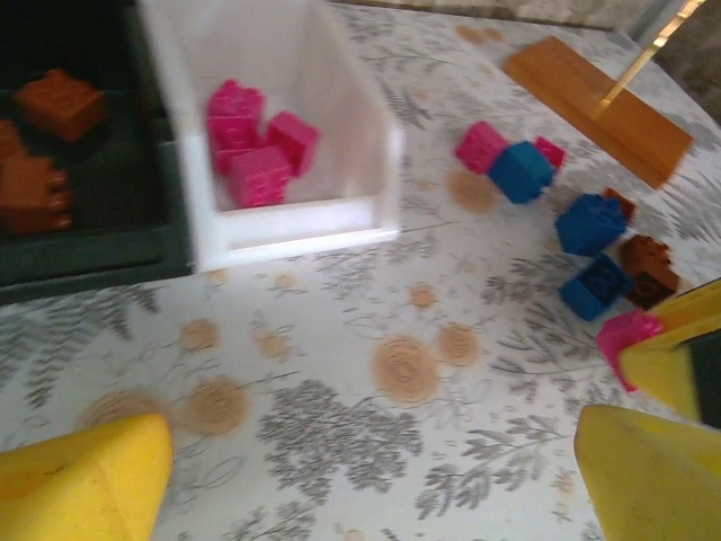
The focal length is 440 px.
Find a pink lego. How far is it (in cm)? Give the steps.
Pixel: (481, 145)
Opposite edges: (464, 135), (496, 159)
Apparent span = sqrt((496 - 464)^2 + (159 - 135)^2) = 40 px
True span: about 3.4 cm
Distance = focal length * true span / apparent span = 440 * 3.4 / 40 = 37.4 cm
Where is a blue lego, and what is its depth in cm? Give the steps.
Pixel: (522, 171)
Opposite edges: (501, 152), (541, 192)
Apparent span = sqrt((541 - 501)^2 + (192 - 152)^2) = 57 px
True span: about 4.7 cm
Distance = focal length * true span / apparent span = 440 * 4.7 / 57 = 36.3 cm
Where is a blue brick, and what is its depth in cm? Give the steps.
Pixel: (594, 220)
Opposite edges: (565, 251), (616, 200)
Apparent span = sqrt((616 - 565)^2 + (251 - 200)^2) = 72 px
True span: about 5.5 cm
Distance = focal length * true span / apparent span = 440 * 5.5 / 72 = 33.6 cm
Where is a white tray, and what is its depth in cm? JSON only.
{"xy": [286, 47], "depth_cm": 32.6}
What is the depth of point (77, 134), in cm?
26.5
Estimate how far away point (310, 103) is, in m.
0.33
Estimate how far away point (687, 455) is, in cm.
6.9
